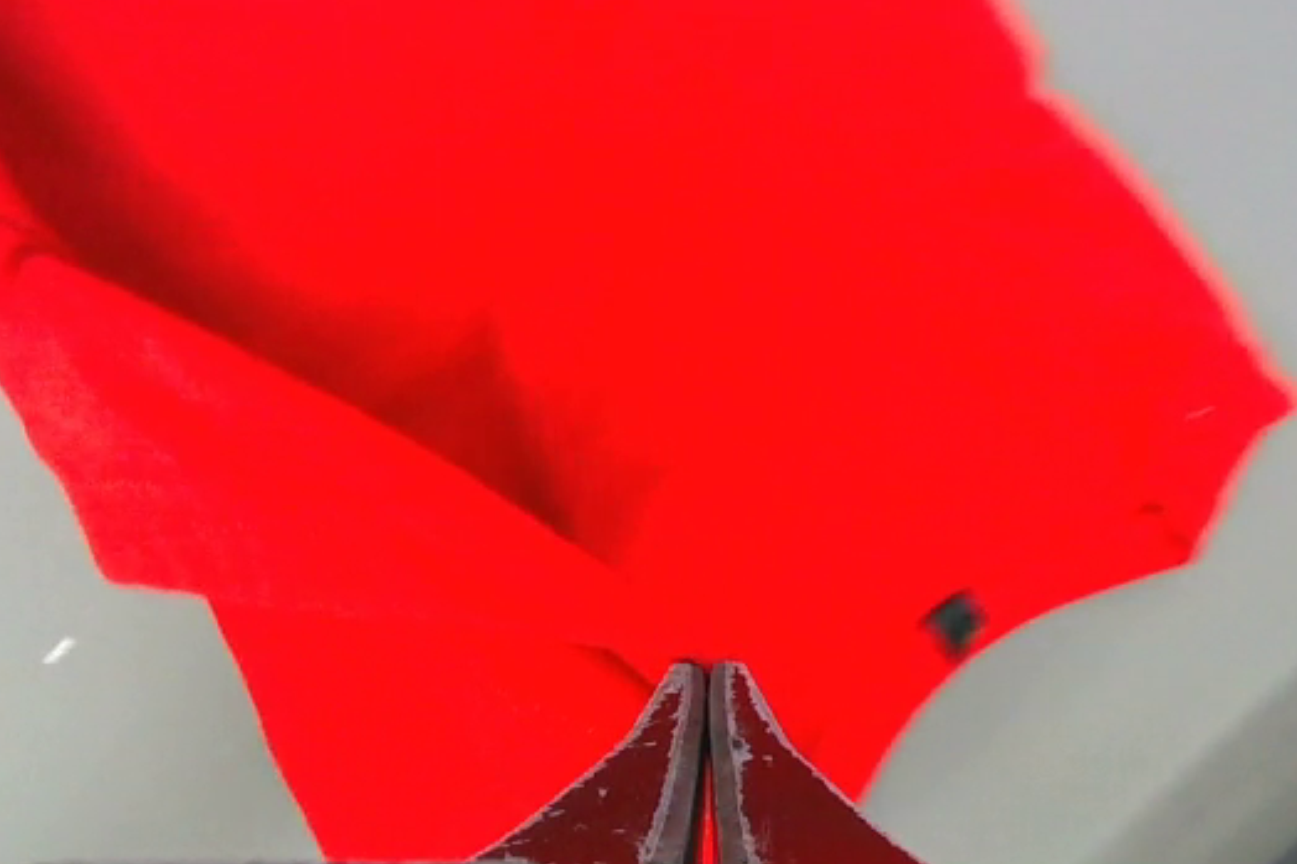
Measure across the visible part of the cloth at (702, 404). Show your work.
True span: about 37.6 cm
Opposite edges: (13, 404), (1290, 404)
Span in pixels = 1290 - 13 = 1277 px
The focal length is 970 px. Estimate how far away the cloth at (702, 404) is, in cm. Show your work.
Distance from the camera = focal length * true span / span in pixels = 970 * 37.6 / 1277 = 28.6 cm
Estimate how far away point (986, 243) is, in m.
0.290
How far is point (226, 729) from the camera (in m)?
0.263
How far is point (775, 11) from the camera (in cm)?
26.3
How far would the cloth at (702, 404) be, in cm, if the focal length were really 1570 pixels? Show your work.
Distance from the camera = focal length * true span / span in pixels = 1570 * 37.6 / 1277 = 46.2 cm
